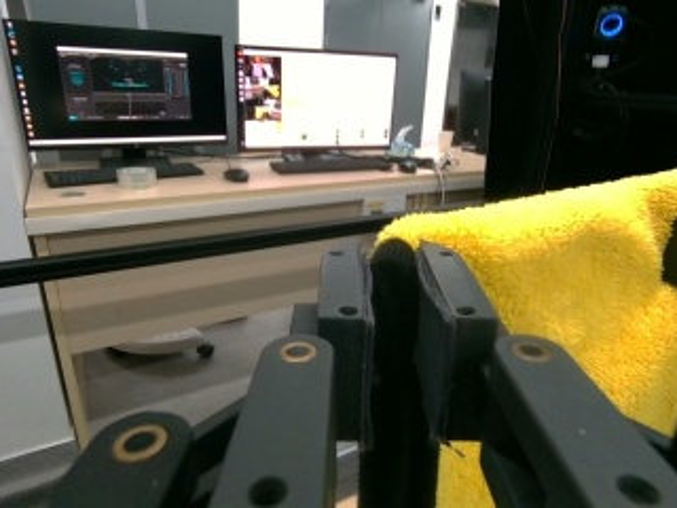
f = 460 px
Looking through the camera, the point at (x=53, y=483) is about 121.2 cm away.
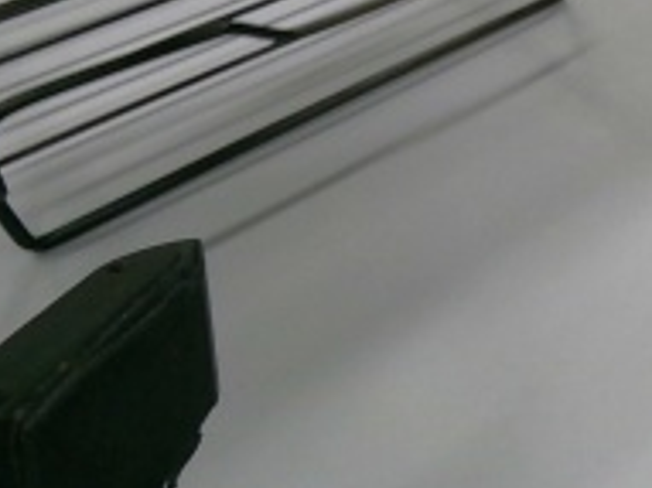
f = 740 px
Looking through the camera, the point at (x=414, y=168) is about 22.3 cm away.
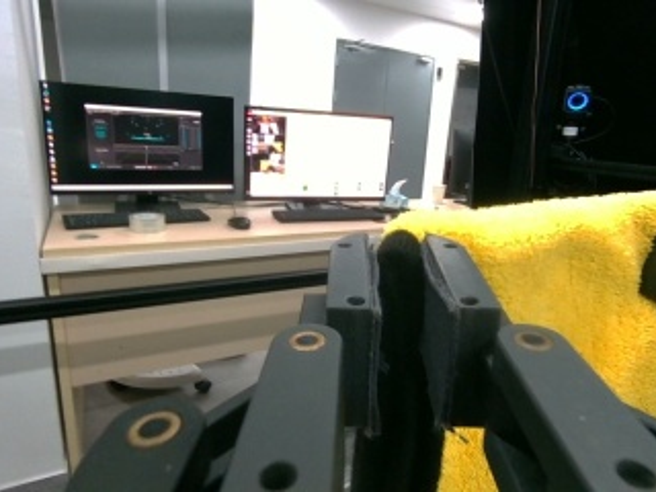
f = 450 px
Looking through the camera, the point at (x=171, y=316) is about 138.1 cm away.
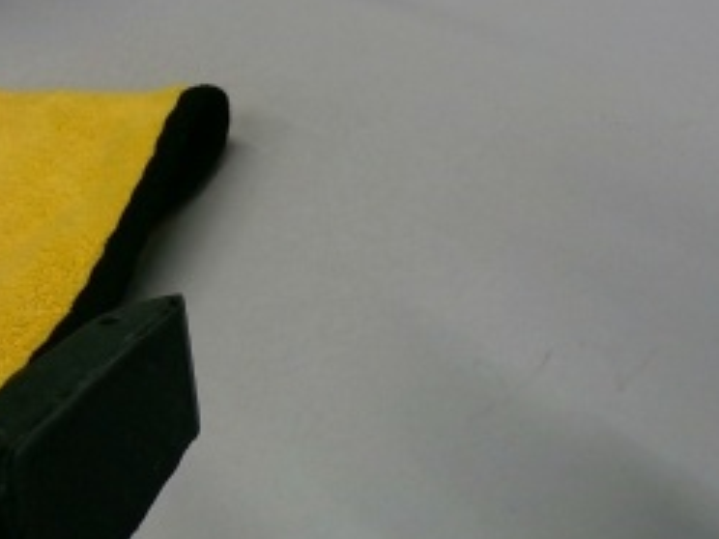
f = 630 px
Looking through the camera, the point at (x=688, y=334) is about 14.4 cm away.
